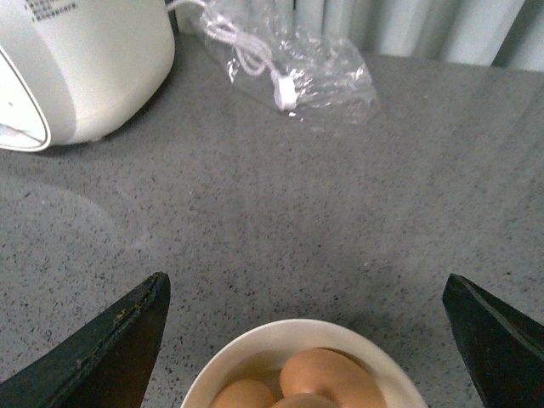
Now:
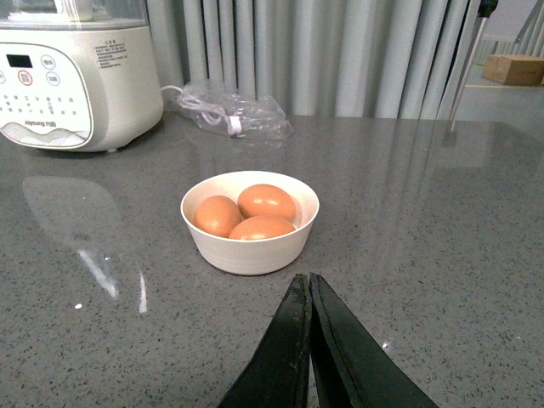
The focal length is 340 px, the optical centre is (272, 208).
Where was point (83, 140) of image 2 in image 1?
[40, 143]
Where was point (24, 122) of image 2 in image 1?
out of view
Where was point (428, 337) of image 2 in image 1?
out of view
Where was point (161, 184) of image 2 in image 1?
[161, 241]
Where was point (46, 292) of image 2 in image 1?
out of view
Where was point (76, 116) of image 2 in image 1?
[16, 110]
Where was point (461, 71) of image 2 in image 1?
out of view
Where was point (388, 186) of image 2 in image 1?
out of view
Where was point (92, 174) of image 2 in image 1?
[59, 202]
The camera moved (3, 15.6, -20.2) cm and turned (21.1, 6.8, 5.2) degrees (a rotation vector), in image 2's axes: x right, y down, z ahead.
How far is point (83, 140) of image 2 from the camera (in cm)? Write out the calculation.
In image 1: (40, 143)
Lens distortion: small
With the camera's turn undone = (40, 143) rotated by (-21.1, -6.8, -5.2) degrees = (-27, 295)
Shift in y = 295 − 140 = 155 px
Pixels from centre = 295 − 208 = 87 px
Depth = (focal length × move down − pixels from centre × move ahead) / shift = (340 × 15.6 − 87 × (-20.2)) / 155 = (5304 − (-1757.4)) / 155 = 7061.4 / 155 = 45.6 cm
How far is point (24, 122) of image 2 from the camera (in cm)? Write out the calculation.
In image 1: out of view, so can't triangulate
Depth by eye ≈ 45.0 cm
